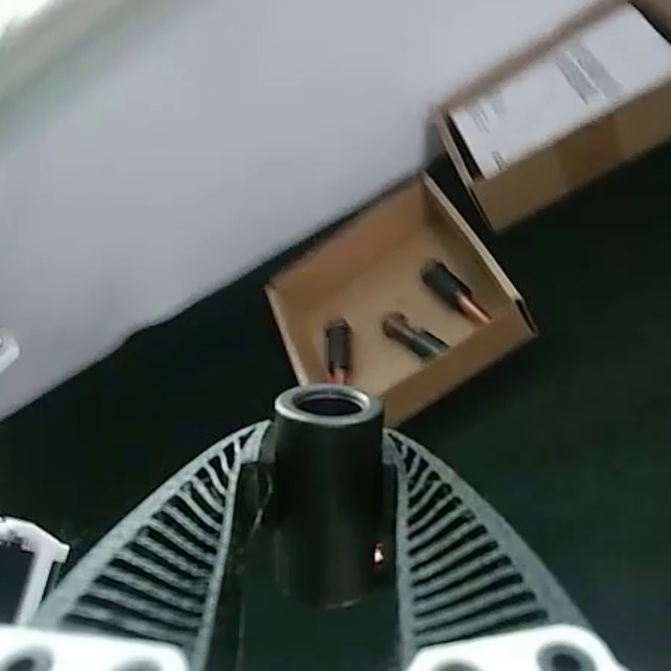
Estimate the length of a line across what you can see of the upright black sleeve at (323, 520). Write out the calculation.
Real size ≈ 4.2 cm
Edges: (321, 607), (327, 384)
Size in the image = √((327 - 321)² + (607 - 384)²) = 223 px
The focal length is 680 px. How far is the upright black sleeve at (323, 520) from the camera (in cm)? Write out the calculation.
Distance = focal length × real size / size in the image = 680 × 4.2 / 223 = 12.8 cm
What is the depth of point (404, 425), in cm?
45.8
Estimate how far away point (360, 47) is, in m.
0.511
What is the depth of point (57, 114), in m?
0.515
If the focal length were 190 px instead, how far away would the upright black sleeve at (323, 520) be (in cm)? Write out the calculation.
Distance = focal length × real size / size in the image = 190 × 4.2 / 223 = 3.6 cm
